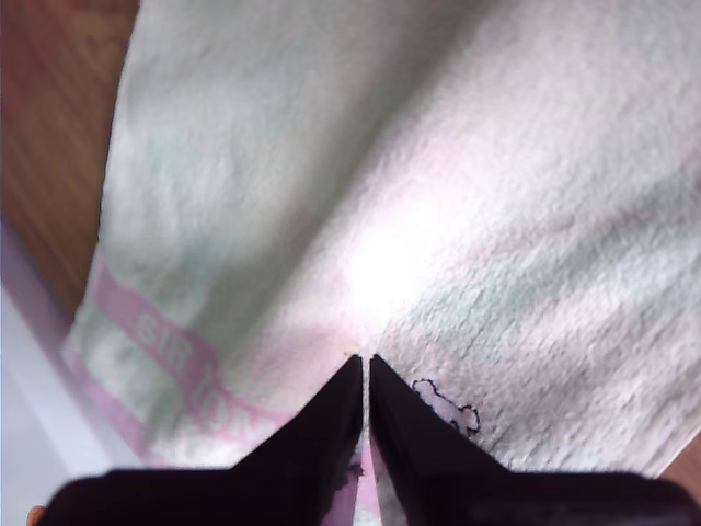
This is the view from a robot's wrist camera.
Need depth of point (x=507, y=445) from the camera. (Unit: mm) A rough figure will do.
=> Around 139mm.
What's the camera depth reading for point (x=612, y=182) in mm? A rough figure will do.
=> Around 122mm.
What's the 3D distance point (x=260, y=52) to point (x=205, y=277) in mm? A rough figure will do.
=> Around 82mm.
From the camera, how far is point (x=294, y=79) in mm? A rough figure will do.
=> Around 162mm.
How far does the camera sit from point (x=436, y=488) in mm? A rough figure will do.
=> Around 62mm.
